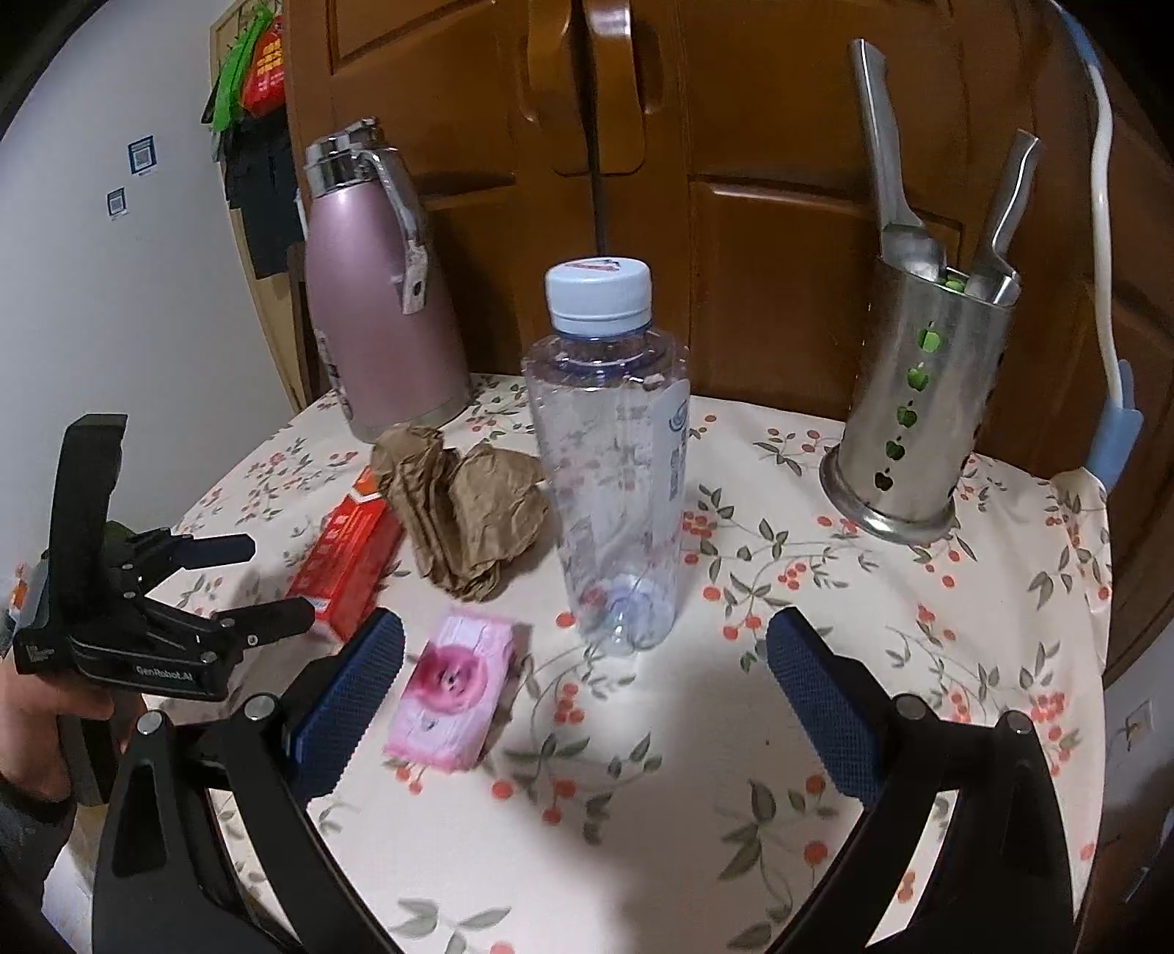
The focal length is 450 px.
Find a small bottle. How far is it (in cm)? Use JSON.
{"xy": [605, 382], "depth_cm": 13.2}
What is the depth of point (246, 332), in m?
1.459
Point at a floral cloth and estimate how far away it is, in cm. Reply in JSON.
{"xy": [650, 803], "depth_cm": 16.1}
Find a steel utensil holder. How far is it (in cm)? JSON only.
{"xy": [931, 359], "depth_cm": 19.0}
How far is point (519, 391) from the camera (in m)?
0.450
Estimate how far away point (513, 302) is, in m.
0.432
